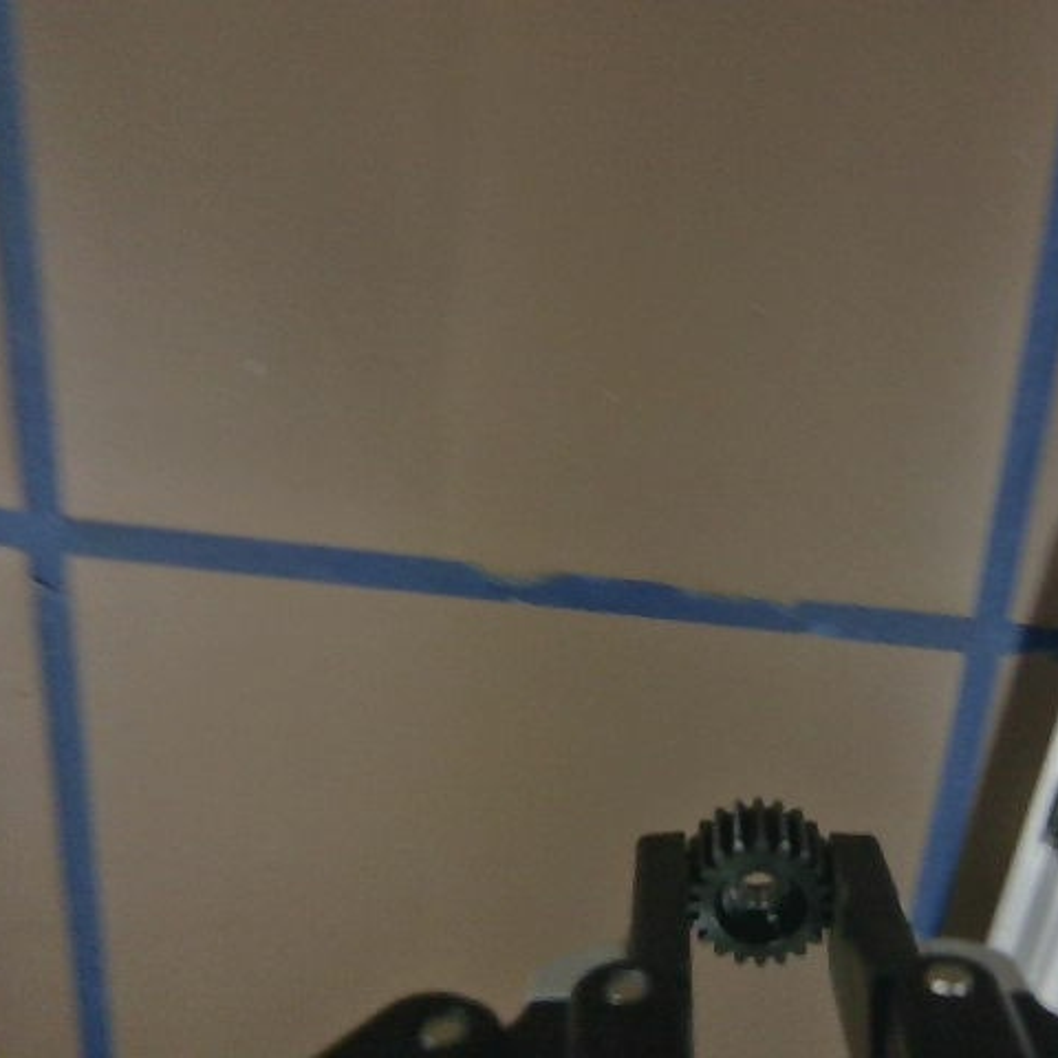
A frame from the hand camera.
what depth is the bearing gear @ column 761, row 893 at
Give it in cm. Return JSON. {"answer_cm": 14}
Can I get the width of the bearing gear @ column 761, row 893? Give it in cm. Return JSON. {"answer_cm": 2}
